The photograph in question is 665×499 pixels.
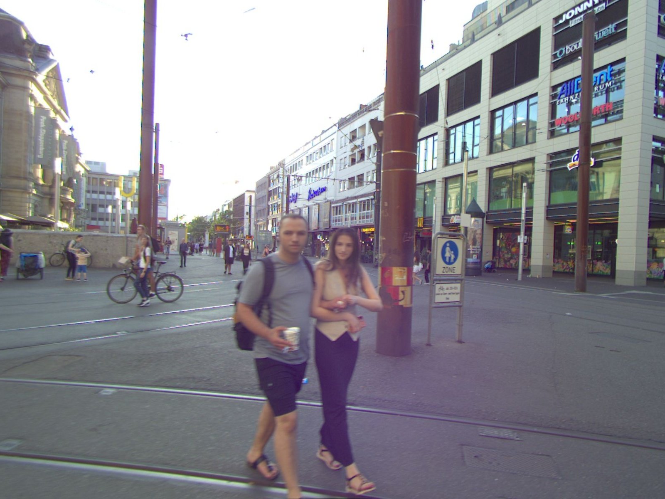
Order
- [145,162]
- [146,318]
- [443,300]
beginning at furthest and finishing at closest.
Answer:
[145,162] → [146,318] → [443,300]

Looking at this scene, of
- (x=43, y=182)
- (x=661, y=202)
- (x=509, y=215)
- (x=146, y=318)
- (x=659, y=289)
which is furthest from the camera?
(x=43, y=182)

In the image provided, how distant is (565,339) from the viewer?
7280mm

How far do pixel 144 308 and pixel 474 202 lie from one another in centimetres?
2552

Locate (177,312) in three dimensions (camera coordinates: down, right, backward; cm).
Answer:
(126, -320, -844)

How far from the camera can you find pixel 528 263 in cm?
2845

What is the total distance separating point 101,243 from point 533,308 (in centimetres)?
1982

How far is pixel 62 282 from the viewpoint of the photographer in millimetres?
12417

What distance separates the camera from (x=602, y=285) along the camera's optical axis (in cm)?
2136

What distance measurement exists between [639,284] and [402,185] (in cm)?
2212

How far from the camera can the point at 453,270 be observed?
260 inches

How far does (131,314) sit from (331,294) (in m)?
6.69

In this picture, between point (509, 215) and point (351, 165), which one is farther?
point (351, 165)

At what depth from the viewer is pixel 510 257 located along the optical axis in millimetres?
36297

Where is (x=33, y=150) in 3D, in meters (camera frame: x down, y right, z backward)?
(-10.59, -33.34, -45.80)

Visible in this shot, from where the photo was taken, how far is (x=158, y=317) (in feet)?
26.4

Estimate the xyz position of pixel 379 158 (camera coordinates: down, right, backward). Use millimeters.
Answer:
(-1231, 664, -5756)

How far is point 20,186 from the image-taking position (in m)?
44.2

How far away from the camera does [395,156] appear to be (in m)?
5.68

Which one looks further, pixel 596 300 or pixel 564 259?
pixel 564 259

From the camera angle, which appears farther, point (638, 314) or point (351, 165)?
point (351, 165)

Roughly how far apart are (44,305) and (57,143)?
6205 centimetres

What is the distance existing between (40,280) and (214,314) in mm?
7851
